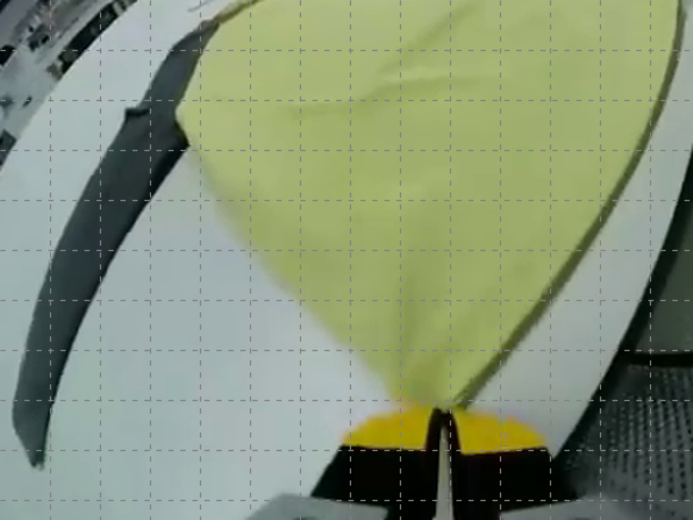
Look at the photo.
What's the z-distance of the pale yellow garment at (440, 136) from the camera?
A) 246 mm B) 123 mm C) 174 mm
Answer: C
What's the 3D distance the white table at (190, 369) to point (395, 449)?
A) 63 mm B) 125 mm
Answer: B
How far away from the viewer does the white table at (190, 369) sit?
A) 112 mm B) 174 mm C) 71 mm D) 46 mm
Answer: B
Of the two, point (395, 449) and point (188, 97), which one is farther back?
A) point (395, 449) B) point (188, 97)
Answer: B
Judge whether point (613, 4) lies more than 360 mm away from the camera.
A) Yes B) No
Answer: B
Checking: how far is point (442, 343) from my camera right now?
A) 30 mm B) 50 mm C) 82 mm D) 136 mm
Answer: D
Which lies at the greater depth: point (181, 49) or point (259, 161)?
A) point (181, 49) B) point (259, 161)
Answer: A
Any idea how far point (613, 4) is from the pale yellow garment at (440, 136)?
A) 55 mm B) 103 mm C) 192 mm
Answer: C
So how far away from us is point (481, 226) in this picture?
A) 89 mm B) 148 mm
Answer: B
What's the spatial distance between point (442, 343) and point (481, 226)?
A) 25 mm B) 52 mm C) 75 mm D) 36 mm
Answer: B
